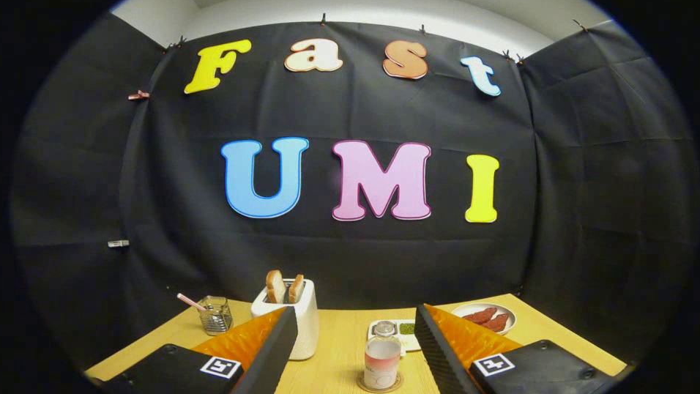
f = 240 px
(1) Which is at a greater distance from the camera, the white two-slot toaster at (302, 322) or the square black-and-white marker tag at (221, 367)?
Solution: The white two-slot toaster.
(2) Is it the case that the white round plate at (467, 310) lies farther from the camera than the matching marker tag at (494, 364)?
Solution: Yes.
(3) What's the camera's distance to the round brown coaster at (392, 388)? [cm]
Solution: About 28.7 cm.
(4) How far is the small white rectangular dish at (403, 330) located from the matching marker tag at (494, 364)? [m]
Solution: About 0.583 m.
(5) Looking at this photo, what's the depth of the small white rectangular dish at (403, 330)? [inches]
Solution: About 20.7 in.
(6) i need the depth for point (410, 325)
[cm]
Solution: About 54.7 cm.
